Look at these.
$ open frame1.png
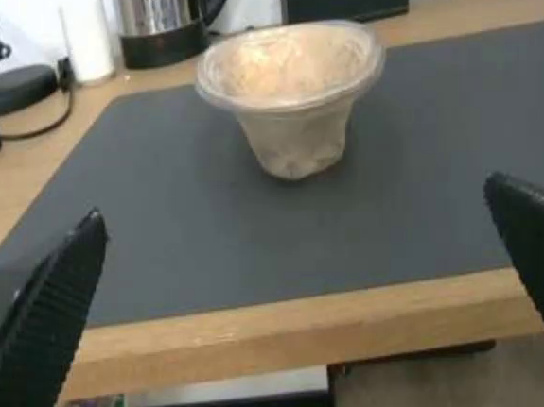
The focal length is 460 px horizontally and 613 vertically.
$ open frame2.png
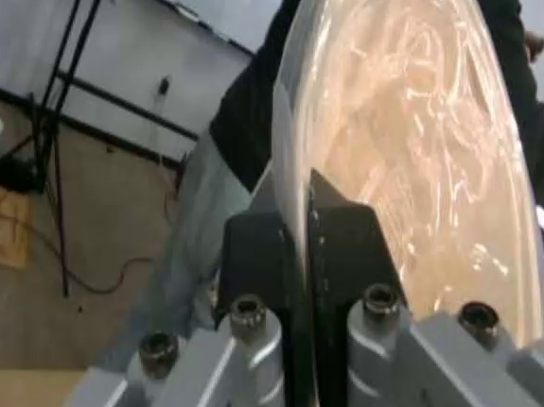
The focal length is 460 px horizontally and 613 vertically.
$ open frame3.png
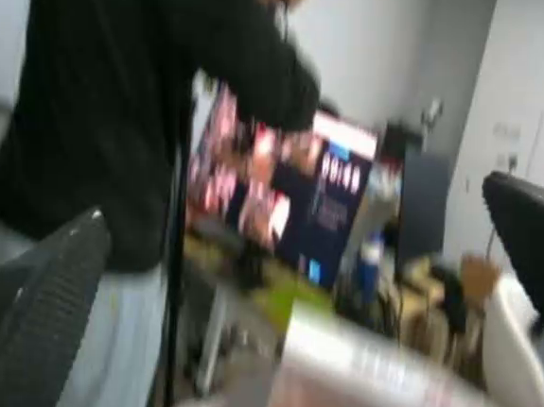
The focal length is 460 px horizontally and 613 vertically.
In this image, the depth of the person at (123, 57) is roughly 28 in.
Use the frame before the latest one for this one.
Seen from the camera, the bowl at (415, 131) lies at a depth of 8 in.
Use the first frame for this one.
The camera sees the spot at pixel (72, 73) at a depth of 28 in.
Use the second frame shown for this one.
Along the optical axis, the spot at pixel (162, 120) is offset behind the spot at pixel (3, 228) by 38 in.
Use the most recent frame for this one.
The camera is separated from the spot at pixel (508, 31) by 194 in.
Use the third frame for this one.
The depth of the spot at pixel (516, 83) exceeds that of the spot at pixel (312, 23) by 33 in.
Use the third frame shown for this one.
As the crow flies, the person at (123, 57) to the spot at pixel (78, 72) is 3 in.
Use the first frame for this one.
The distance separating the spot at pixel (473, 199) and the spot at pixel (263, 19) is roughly 25 in.
